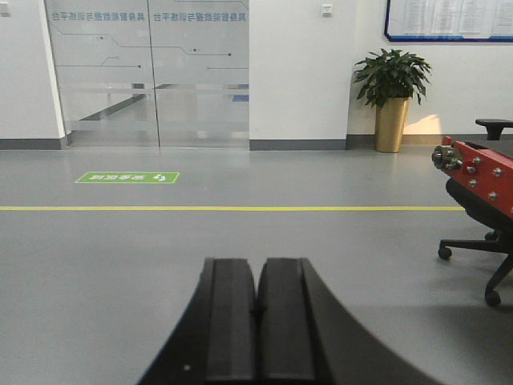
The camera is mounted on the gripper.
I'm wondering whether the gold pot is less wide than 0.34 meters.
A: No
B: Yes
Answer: B
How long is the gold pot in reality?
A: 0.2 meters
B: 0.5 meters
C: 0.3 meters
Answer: B
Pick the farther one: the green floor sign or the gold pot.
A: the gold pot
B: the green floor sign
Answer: A
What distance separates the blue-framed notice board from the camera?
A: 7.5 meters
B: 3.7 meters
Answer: B
